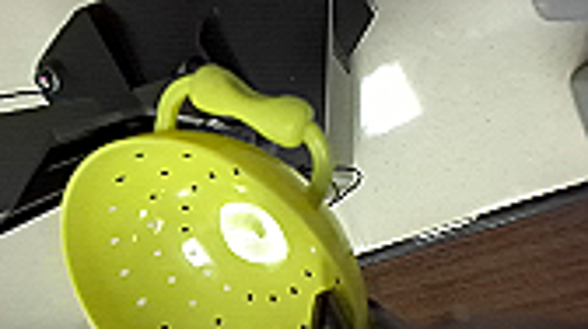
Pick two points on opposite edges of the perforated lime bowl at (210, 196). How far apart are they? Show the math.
Physical size ≈ 11.1 cm
Edges: (64, 196), (323, 196)
Apparent size = 323 − 64 = 259 px
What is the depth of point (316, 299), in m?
0.131
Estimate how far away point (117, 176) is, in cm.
13.8
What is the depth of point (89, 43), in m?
0.607
